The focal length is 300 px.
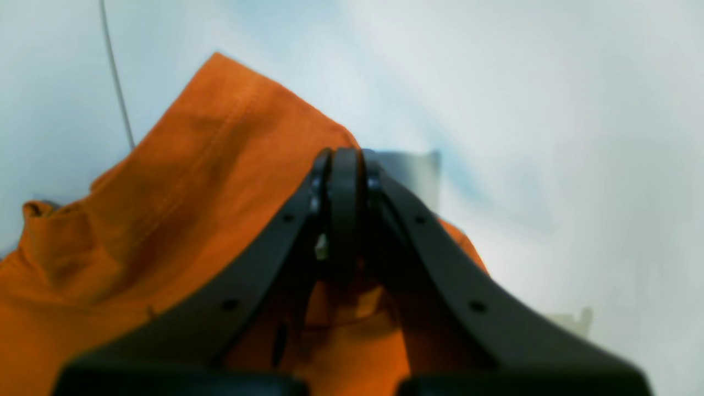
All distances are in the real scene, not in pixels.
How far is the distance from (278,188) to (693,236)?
163 mm

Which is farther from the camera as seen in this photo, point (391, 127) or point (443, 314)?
point (391, 127)

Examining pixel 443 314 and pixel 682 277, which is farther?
pixel 682 277

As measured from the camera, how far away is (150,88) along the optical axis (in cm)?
11.1

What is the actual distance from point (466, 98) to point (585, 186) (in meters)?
0.057

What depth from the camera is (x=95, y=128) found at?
0.374 ft

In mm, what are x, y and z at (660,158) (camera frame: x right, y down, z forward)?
(114, -15, 110)

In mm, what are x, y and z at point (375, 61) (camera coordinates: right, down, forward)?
(8, -48, 106)

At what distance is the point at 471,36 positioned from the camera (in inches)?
4.08

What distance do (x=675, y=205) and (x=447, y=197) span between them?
8.7 cm

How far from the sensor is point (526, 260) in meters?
0.120

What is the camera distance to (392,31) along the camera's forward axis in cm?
10.4

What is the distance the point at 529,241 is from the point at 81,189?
0.582ft

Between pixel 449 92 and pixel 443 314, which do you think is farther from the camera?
pixel 449 92

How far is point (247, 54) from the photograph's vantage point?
0.107 metres

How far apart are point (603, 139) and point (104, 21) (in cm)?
18.6

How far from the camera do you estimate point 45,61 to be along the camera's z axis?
4.31 inches

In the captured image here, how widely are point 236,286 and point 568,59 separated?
127mm

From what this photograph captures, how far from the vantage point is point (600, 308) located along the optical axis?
12.4 centimetres

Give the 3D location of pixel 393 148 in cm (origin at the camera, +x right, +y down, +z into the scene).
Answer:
(1.5, -1.9, 11.3)

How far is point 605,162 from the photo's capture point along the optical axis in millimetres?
111
